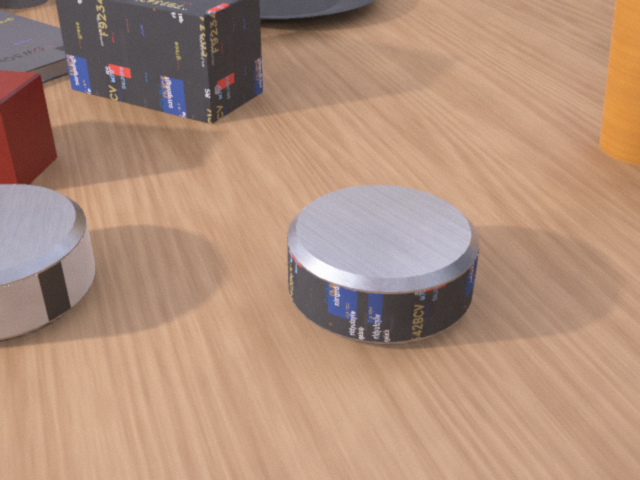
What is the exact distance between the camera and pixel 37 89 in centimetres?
44.0

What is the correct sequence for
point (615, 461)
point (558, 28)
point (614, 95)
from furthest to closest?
point (558, 28) → point (614, 95) → point (615, 461)

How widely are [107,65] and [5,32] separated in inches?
6.15

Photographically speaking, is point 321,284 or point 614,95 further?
point 614,95

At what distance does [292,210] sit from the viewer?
42.1cm

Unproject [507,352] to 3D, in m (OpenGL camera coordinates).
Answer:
(0.079, -0.047, -0.324)

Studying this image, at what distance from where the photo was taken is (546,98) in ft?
1.814

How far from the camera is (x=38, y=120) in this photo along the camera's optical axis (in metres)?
0.445

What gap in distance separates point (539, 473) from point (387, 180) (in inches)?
8.54

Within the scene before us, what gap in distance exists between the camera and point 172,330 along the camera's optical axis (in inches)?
13.22

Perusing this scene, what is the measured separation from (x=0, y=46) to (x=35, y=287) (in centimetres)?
35.6

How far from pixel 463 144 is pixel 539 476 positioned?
263 millimetres

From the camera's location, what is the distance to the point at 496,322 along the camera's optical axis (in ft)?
1.119

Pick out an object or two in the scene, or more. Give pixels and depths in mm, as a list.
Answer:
- can (382, 264): 317 mm

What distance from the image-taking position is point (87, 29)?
527mm

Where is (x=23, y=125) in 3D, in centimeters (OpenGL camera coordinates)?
(-16.5, 6.4, -43.0)

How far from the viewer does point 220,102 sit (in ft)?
1.690

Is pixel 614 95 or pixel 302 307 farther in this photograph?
pixel 614 95
